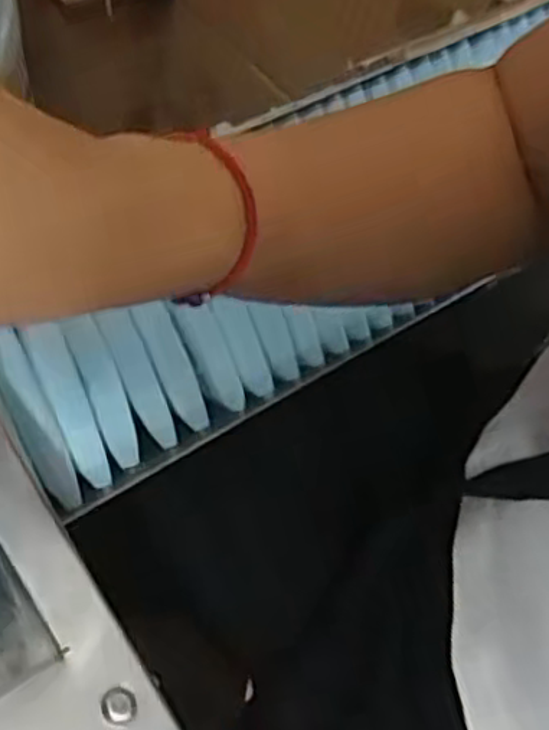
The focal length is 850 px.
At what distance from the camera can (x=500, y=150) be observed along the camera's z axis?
33.1 cm

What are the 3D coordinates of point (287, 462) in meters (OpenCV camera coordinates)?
(0.006, 0.059, 0.540)

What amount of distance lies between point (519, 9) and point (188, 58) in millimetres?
637

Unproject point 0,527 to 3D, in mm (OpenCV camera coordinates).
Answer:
(-86, 51, 260)

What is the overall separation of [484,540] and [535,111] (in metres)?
0.167

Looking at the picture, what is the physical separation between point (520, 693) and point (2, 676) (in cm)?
19.0

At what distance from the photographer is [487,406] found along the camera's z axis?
0.544 meters

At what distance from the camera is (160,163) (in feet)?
0.756

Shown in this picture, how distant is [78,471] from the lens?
0.379 meters

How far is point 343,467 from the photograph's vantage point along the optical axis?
0.538 m

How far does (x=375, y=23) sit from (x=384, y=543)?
56.4 cm

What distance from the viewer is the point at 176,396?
40.7 centimetres

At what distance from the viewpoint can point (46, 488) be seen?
0.365 meters

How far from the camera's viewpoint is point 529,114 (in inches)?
13.02

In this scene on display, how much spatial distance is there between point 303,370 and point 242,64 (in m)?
0.642

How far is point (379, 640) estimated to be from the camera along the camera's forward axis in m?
0.422

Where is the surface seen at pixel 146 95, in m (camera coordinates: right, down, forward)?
(-0.184, -0.389, 1.186)
